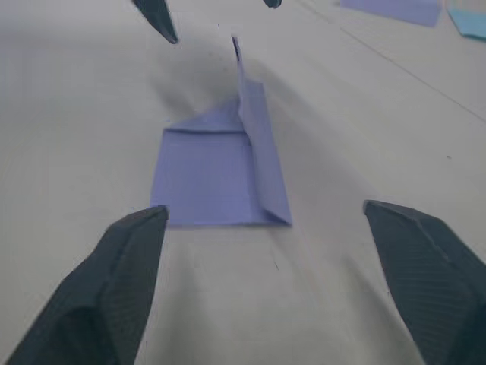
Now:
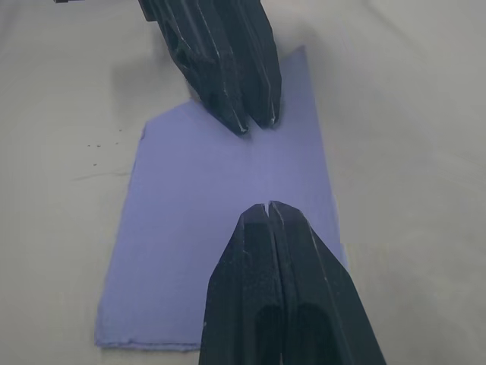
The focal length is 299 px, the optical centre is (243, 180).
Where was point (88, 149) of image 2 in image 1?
[60, 184]
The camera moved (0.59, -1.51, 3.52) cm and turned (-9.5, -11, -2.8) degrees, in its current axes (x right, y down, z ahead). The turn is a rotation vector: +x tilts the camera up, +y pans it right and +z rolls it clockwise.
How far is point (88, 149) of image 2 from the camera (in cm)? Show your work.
Match in image 1: (60, 184)
Lens distortion: small
Corrected for the turn = (60, 184) rotated by (9.5, 11, 2.8) degrees = (131, 129)
Disparity in x = 131 - 88 = 43 px
Pixels from centre = 131 - 243 = -112 px
Depth = (focal length × move right - pixels from centre × move ahead) / disparity = (299 × 0.59 - (-112) × 3.52) / 43 = (176.41 - (-394.24)) / 43 = 570.65 / 43 = 13.3 cm
